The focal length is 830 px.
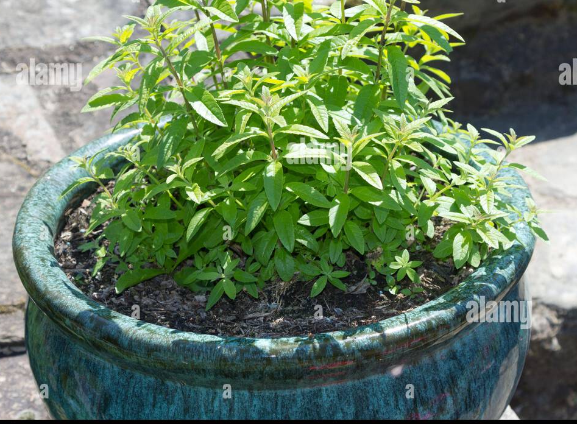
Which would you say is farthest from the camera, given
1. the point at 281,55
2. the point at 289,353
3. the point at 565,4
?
the point at 565,4

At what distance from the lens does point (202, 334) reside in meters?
1.48

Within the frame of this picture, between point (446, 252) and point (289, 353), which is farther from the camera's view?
point (446, 252)

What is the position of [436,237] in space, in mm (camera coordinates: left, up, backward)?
(-339, -58, -1885)

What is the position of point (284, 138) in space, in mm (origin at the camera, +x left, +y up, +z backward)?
(8, 147, -1656)

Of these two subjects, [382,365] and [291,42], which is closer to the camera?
[382,365]

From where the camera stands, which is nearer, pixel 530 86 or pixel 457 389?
pixel 457 389

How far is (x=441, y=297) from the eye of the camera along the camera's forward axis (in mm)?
1541

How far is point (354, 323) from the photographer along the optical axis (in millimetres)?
1643

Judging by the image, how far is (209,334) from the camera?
5.05 feet

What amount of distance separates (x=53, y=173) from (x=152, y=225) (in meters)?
0.33

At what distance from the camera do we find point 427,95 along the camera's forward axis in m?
2.97

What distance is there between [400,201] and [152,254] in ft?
1.85

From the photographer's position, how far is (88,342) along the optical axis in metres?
1.52

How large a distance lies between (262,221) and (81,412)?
1.68 ft

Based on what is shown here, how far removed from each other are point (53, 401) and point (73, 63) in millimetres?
1792

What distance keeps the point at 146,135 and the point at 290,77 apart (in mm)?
378

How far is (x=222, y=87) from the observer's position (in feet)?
5.75

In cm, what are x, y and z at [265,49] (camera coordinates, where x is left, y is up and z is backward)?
(5, 34, -172)

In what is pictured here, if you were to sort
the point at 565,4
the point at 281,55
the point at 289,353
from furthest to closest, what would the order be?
the point at 565,4, the point at 281,55, the point at 289,353

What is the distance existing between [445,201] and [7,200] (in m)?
1.64

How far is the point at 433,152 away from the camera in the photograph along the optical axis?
208 cm

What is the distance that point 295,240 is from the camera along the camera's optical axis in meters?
1.63
